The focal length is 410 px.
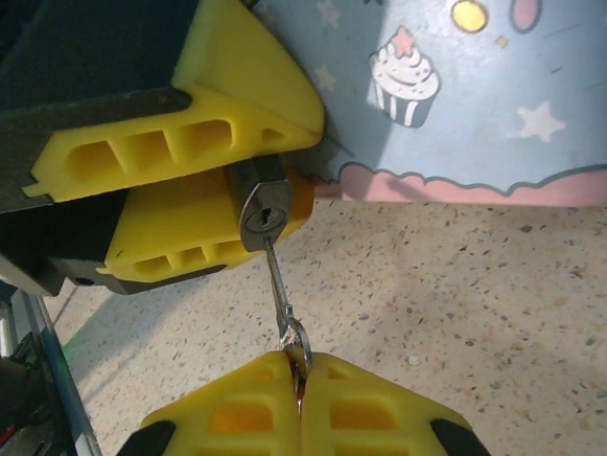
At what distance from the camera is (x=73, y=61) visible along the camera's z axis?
0.242ft

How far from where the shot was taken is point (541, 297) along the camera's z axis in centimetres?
13.2

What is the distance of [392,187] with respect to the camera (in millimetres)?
95

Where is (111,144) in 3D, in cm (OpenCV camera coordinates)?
(-3.6, -1.5, 7.5)

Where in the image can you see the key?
[275, 276]

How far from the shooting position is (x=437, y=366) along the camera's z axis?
141 mm

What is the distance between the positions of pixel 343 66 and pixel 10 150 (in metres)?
0.065

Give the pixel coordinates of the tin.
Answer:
(482, 87)

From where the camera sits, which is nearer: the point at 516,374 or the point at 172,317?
the point at 516,374

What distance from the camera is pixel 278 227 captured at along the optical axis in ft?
0.343

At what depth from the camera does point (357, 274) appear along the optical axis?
7.40 inches

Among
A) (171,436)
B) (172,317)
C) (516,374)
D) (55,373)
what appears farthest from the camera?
(55,373)

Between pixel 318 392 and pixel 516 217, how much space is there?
4.59 inches

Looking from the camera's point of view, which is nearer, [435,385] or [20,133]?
[20,133]

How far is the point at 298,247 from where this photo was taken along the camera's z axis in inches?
8.91

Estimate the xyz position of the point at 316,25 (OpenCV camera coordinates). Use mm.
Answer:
(3, -42, 85)

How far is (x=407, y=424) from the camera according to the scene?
0.063 meters

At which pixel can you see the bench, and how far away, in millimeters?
[461, 286], 152 millimeters

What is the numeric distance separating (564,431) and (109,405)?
0.820ft

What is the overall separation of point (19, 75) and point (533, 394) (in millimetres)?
147

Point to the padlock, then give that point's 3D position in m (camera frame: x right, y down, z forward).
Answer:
(263, 209), at (-0.010, -0.004, 0.100)
